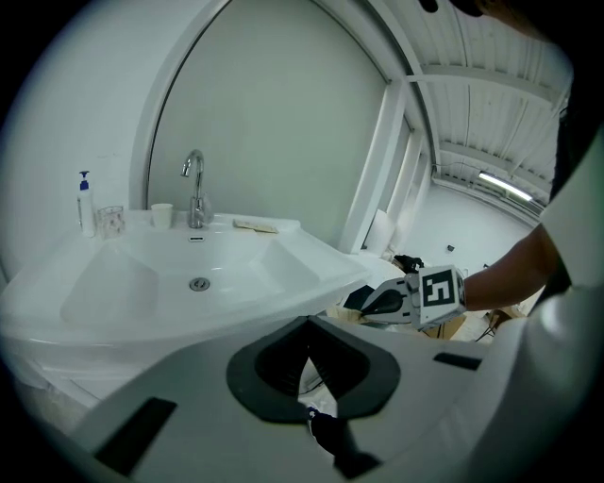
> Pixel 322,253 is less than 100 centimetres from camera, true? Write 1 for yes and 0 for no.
1
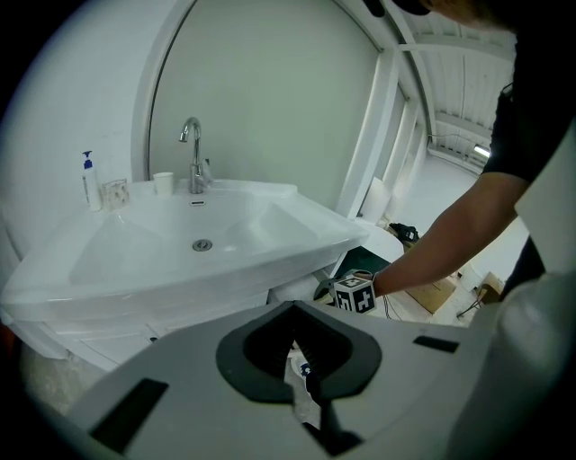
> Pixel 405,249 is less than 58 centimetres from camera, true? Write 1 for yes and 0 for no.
0
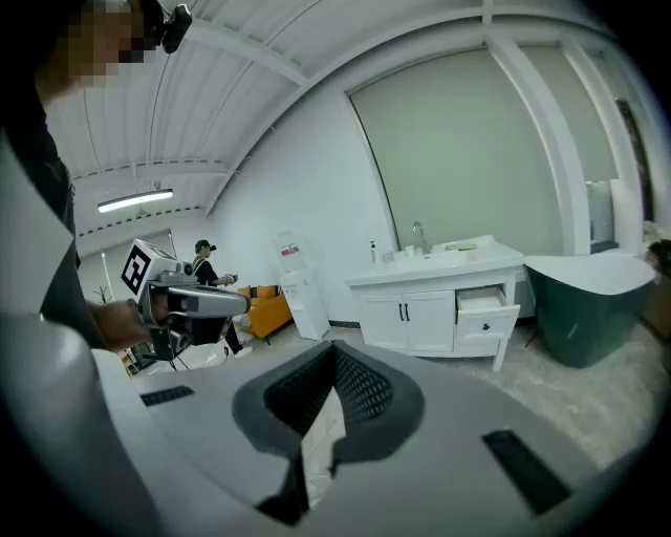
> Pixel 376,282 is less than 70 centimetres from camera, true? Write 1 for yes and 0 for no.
0
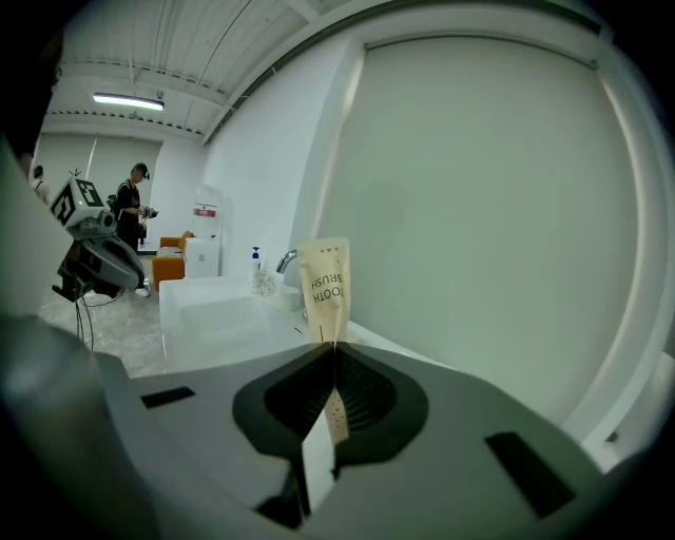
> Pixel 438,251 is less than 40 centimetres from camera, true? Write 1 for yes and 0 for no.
0
